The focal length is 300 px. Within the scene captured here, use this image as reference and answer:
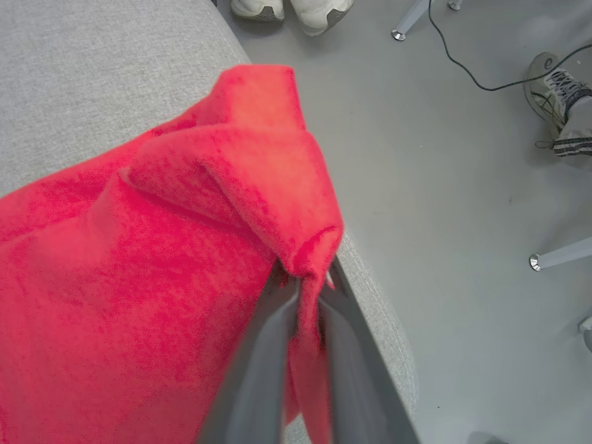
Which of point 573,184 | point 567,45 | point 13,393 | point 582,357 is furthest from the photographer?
point 567,45

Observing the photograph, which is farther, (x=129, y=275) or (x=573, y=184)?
(x=573, y=184)

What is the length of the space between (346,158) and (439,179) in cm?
30.6

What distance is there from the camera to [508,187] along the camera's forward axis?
3.065 ft

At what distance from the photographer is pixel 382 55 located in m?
0.931

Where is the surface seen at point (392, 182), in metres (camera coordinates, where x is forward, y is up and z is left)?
(0.812, 0.106, -0.258)

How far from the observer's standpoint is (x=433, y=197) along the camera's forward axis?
2.809 feet

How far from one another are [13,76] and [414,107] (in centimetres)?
92.5

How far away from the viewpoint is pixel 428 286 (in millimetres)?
760

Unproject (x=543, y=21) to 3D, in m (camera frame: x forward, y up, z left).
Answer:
(1.082, 0.751, -0.925)

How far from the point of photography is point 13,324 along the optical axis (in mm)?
134

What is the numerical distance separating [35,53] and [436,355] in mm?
852

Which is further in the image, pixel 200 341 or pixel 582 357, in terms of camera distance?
pixel 582 357

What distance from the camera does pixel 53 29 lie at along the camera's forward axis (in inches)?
8.25

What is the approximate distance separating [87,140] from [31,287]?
0.102m

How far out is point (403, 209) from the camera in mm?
800

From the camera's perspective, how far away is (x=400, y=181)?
825 millimetres

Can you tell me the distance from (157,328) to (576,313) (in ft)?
3.554

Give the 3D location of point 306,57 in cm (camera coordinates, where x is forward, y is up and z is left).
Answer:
(83.0, 45.7, -2.8)

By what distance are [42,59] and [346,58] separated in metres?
0.823

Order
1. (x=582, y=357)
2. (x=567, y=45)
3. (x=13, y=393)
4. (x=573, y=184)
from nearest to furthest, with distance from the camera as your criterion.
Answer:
(x=13, y=393), (x=582, y=357), (x=573, y=184), (x=567, y=45)

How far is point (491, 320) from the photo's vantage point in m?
0.769

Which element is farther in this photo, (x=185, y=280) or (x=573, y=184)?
(x=573, y=184)
